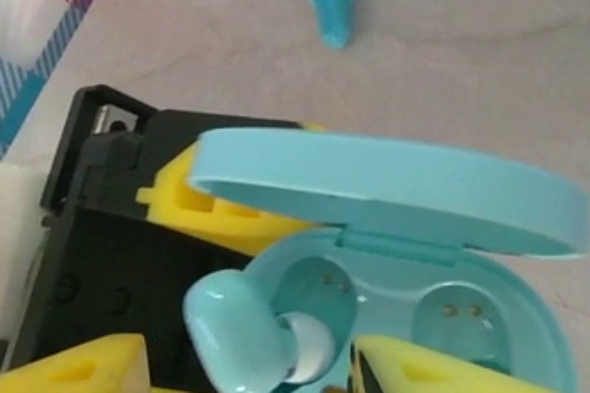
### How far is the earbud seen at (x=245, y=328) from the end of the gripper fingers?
approximately 1.5 cm

